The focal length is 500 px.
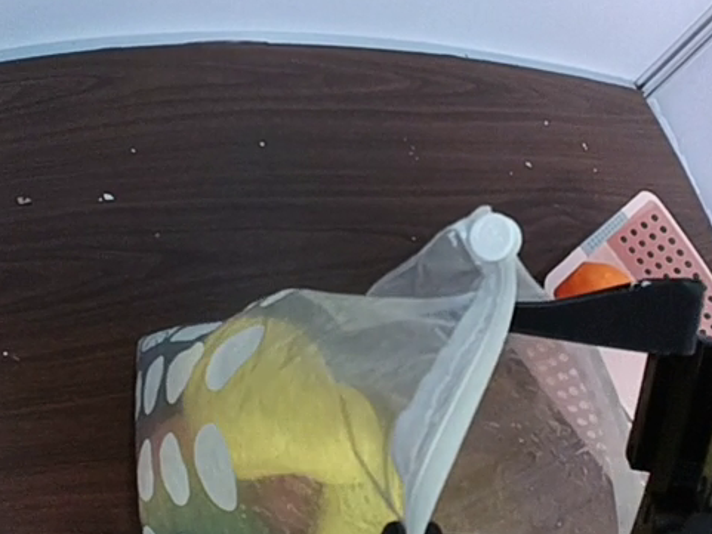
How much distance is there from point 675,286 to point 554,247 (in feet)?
1.237

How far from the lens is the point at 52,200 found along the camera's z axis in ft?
1.130

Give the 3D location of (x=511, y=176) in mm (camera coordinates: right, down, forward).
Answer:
(159, -94, 491)

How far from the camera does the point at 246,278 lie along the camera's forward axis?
36.5 cm

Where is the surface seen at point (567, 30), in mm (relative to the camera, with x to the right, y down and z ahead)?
(275, -320, 571)

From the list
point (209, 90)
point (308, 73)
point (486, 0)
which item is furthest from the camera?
point (486, 0)

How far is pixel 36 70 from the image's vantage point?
0.388 metres

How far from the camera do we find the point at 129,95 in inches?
15.91

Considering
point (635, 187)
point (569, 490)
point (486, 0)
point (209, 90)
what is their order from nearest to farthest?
point (569, 490)
point (209, 90)
point (486, 0)
point (635, 187)

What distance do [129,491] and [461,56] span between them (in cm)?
55.7

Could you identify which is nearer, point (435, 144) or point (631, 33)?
point (435, 144)

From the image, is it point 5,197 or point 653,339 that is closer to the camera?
point 653,339

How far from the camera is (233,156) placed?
1.334 feet

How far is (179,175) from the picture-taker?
38.6 centimetres

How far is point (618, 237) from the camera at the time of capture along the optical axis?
47.7cm

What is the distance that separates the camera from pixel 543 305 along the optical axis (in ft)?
0.453

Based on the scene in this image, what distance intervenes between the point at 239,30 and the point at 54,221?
27.4 centimetres

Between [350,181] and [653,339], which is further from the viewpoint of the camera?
[350,181]

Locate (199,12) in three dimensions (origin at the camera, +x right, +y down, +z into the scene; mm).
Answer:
(-163, -256, 444)

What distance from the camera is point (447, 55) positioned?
0.550 meters

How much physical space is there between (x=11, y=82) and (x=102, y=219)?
194 mm

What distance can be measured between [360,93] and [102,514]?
42.7 cm

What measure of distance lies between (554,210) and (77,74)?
495 mm
